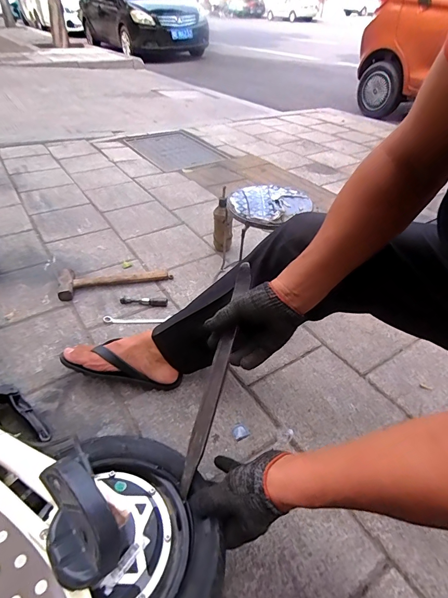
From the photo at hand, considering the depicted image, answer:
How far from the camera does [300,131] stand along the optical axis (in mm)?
2333

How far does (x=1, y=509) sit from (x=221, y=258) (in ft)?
2.935

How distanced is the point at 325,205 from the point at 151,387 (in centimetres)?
114.7

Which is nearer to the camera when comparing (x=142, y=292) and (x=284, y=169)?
(x=142, y=292)

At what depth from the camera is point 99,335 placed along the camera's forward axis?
2.915 feet

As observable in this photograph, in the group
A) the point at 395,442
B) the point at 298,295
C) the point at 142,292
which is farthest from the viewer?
the point at 142,292

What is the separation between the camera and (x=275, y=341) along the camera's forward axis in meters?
0.545

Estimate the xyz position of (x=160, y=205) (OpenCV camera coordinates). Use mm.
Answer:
(-268, -398, 1465)

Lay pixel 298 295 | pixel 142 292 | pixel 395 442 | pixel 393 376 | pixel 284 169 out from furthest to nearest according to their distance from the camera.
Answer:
pixel 284 169, pixel 142 292, pixel 393 376, pixel 298 295, pixel 395 442

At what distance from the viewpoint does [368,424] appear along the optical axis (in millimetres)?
718

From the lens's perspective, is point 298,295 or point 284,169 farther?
point 284,169

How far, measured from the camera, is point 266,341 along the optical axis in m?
0.546

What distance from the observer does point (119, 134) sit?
7.158 ft

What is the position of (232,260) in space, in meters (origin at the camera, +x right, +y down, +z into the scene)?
(0.027, -0.130, 1.179)

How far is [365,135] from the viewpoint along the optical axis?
92.89 inches

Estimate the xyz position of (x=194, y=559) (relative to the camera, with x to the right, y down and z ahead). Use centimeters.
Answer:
(-3.6, 31.2, 41.5)

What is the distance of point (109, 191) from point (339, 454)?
4.838 feet

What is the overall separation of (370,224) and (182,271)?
751 mm

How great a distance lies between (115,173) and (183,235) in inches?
26.42

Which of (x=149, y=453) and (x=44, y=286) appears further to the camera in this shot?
(x=44, y=286)

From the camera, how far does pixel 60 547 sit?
342 millimetres

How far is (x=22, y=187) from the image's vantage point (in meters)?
1.512

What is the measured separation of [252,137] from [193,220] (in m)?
1.158
